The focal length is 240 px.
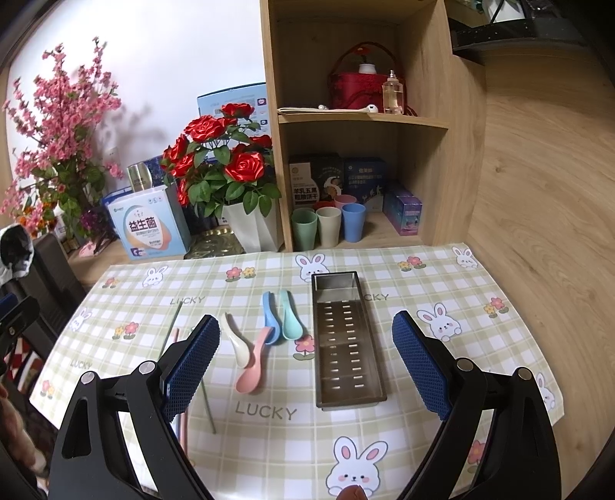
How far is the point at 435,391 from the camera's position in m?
0.065

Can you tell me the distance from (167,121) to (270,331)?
88.2 cm

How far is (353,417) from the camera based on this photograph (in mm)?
278

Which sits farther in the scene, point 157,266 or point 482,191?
point 157,266

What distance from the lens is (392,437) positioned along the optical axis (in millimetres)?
241

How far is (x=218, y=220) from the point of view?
87.1cm

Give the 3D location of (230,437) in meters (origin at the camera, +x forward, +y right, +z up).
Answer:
(0.257, -0.106, -0.263)

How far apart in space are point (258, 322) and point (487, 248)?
0.617m

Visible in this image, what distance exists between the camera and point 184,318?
1.511ft

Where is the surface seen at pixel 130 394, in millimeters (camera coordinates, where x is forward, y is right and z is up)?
(53, -57, -46)

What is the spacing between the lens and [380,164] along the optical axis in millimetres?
772

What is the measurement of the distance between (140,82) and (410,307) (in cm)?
122.2

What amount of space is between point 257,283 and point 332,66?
2.421 ft

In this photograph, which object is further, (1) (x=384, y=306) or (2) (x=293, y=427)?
(1) (x=384, y=306)

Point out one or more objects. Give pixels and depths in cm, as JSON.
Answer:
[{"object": "metal tray", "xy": [347, 342], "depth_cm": 39.5}]

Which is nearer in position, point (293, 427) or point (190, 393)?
point (190, 393)

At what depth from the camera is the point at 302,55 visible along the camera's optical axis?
595 mm

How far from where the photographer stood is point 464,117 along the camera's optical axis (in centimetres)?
41.3
